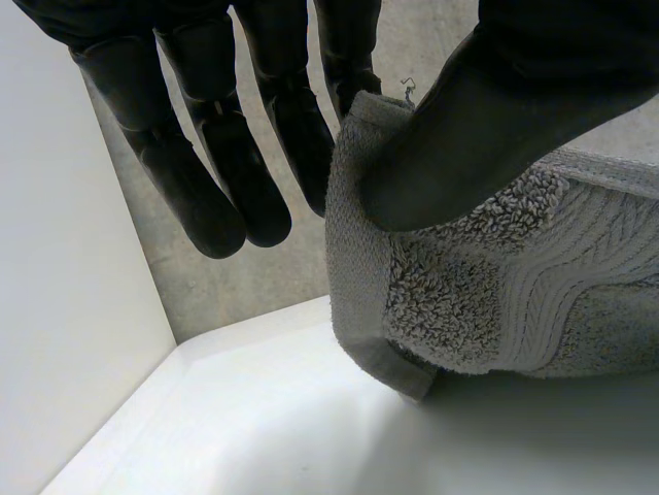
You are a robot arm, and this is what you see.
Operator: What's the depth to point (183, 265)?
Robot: Depth: 0.655 m.
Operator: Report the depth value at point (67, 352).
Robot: About 0.402 m from the camera.
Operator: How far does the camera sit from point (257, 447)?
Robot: Point (257, 447) sits about 0.300 m away.
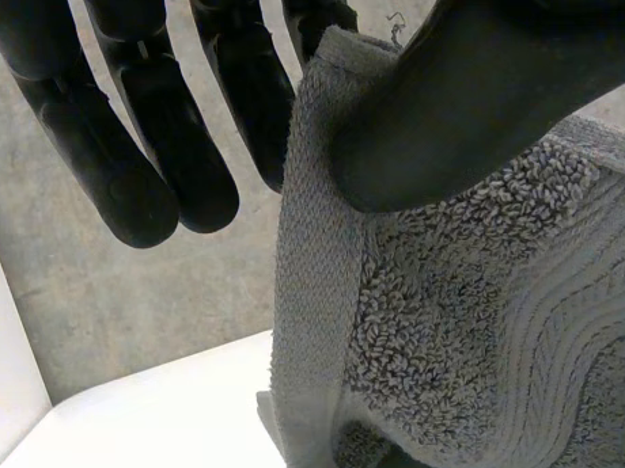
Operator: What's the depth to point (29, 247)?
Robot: Depth: 0.631 m.
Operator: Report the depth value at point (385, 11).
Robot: About 0.677 m from the camera.
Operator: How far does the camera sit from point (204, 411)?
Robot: Point (204, 411) sits about 0.485 m away.
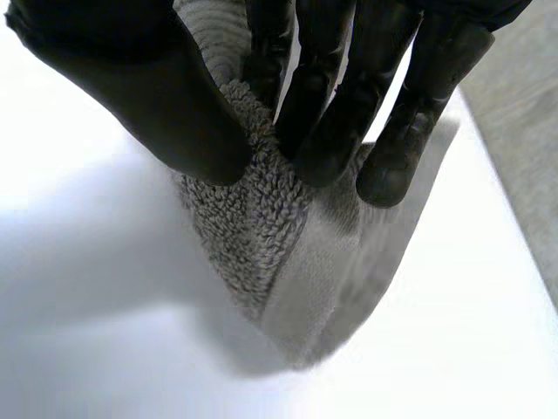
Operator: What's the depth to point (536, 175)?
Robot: Depth: 0.579 m.
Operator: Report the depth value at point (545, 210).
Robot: About 0.570 m from the camera.
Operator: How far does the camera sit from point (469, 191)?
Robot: Point (469, 191) sits about 0.543 m away.
